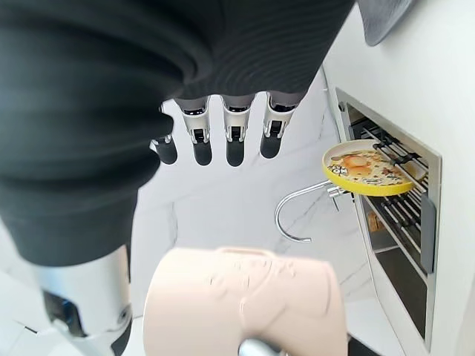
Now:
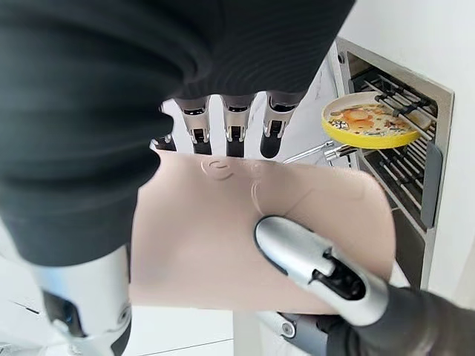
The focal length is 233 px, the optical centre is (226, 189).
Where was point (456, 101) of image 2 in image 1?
[444, 162]
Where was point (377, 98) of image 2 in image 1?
[375, 146]
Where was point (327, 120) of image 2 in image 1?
[328, 165]
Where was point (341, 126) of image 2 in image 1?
[341, 171]
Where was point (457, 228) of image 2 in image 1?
[453, 278]
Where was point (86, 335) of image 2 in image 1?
on the gripper
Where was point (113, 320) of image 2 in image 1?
on the gripper
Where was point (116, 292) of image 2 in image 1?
on the gripper
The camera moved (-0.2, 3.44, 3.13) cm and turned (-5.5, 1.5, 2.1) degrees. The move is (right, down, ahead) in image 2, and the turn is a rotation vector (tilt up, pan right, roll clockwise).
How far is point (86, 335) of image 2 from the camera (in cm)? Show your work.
Same point in image 1: it moves with the camera, so can't triangulate
Estimated depth ≈ 6.4 cm
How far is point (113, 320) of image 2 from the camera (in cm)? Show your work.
Same point in image 1: it moves with the camera, so can't triangulate
Estimated depth ≈ 7.3 cm
